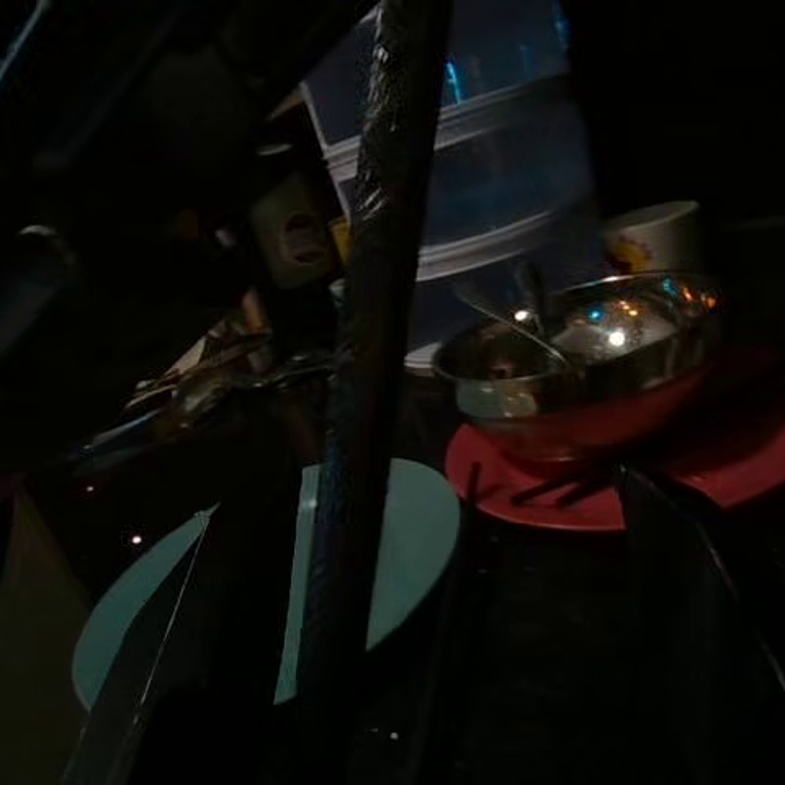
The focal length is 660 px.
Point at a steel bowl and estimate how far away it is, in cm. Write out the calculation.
Pixel: (648, 363)
Endpoints: (467, 416), (720, 317)
Apparent size = √((720 - 467)² + (416 - 317)²) = 272 px
Physical size ≈ 13.6 cm
Distance from the camera = focal length · physical size / apparent size = 660 · 13.6 / 272 = 33.0 cm
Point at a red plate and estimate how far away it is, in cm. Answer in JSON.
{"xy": [769, 448], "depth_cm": 32.3}
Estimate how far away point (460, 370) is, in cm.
40.5
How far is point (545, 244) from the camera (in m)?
0.534
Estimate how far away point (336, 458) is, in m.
0.079
